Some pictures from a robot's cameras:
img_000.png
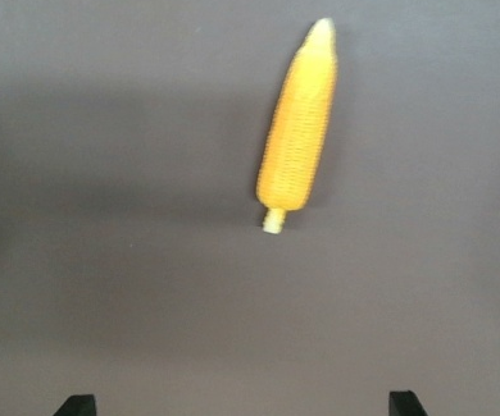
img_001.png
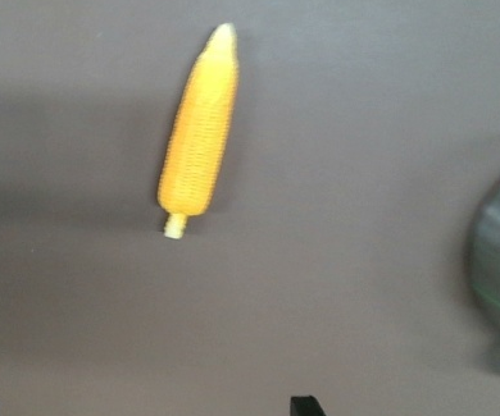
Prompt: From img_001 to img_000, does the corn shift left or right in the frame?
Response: right

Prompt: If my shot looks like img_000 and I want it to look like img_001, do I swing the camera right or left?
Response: right

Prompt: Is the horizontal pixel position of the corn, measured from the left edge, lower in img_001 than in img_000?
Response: yes

